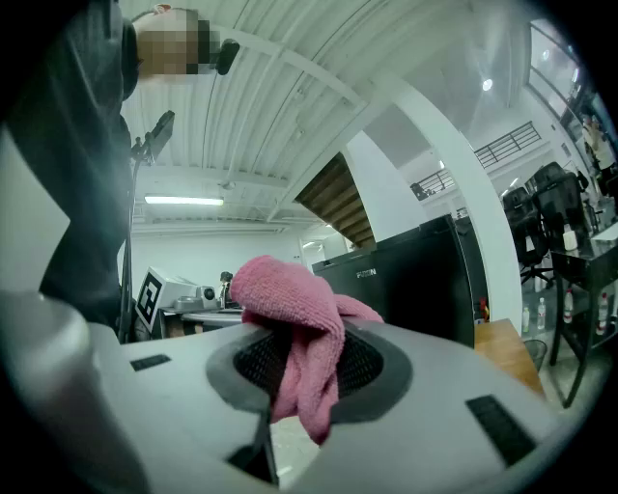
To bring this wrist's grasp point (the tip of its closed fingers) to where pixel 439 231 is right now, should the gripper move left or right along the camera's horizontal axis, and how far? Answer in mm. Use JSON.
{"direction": "right", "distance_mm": 261}

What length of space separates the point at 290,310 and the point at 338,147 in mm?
2131

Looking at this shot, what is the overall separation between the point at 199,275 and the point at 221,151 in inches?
96.15

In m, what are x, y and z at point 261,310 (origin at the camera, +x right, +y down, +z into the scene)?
(-0.024, 0.035, 0.072)

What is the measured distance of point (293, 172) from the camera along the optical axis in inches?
90.62

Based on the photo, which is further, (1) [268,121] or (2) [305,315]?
(1) [268,121]

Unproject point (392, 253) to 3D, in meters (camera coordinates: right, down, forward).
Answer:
(0.190, 0.020, 0.295)

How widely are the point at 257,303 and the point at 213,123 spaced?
2076 millimetres

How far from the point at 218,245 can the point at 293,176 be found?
226.3 cm

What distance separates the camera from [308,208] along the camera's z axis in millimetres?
3055

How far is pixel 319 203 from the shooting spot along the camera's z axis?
300.2 centimetres

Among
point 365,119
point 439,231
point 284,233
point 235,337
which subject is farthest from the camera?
point 284,233

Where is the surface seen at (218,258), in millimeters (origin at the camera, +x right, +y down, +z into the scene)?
(-1975, 309, 2986)

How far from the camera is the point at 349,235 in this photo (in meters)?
3.491

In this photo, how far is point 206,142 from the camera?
1.385 m

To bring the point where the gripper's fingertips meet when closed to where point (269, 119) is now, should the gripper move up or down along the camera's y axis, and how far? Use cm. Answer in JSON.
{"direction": "up", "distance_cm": 152.2}

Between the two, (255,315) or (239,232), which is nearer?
(255,315)

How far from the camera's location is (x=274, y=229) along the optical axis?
12.445 ft

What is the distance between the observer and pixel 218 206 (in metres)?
2.762

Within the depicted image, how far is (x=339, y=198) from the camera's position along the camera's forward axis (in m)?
2.735

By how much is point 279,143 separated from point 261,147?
0.257m

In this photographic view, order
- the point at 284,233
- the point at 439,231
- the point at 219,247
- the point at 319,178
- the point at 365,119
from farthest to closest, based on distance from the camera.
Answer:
the point at 284,233 > the point at 219,247 > the point at 319,178 > the point at 365,119 > the point at 439,231

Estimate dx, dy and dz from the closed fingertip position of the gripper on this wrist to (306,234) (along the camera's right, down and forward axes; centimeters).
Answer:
(0.5, -35.2, 447.4)

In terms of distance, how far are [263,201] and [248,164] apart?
106.6 centimetres

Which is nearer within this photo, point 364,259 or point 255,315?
point 255,315

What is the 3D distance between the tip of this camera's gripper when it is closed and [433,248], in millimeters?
285

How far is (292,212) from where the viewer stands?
350.8 cm
